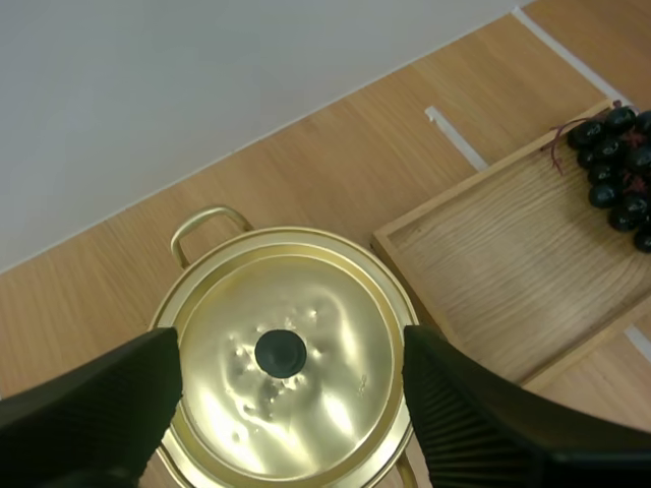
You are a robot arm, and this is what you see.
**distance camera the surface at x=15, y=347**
Its depth is about 32 cm.

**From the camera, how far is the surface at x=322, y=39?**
Looks like 32 cm.

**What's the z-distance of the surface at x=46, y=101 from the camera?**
About 24 cm.

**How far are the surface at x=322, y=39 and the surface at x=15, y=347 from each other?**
~35 cm

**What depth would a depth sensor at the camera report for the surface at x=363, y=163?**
Looks like 37 cm.

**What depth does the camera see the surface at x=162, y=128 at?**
Depth: 31 cm.

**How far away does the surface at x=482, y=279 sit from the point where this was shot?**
Somewhere near 32 cm.

